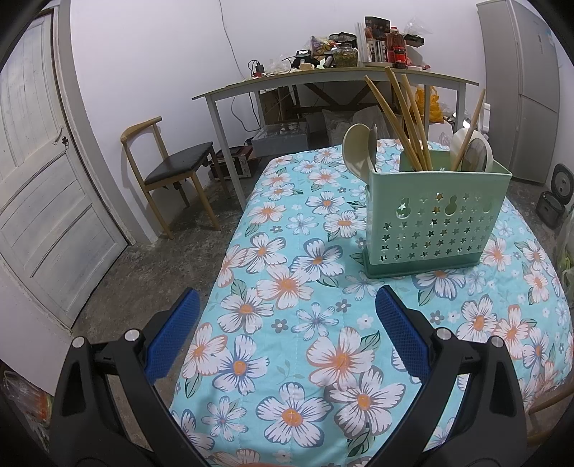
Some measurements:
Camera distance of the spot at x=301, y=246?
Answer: 31.9 cm
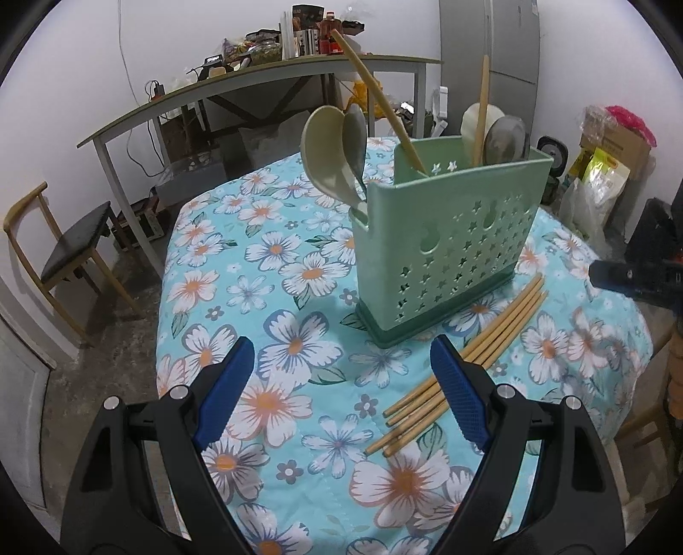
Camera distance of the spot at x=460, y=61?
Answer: 137.7 cm
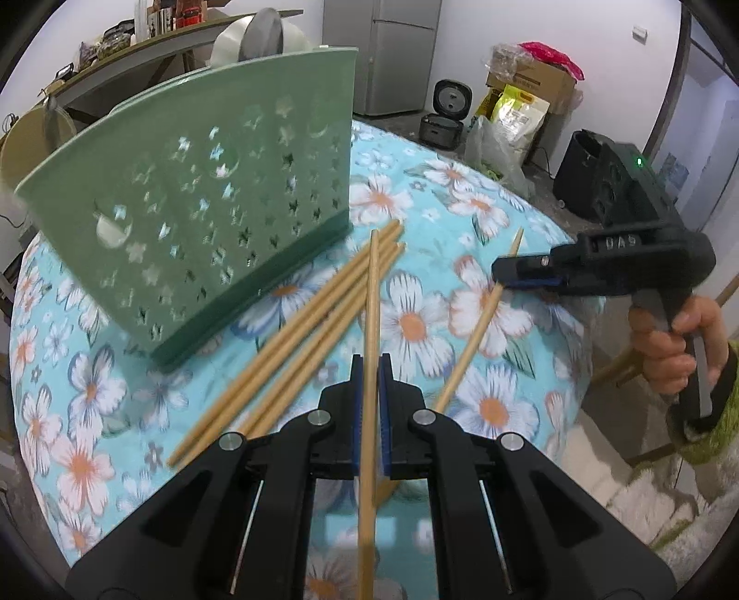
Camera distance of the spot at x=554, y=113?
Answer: 110.5 cm
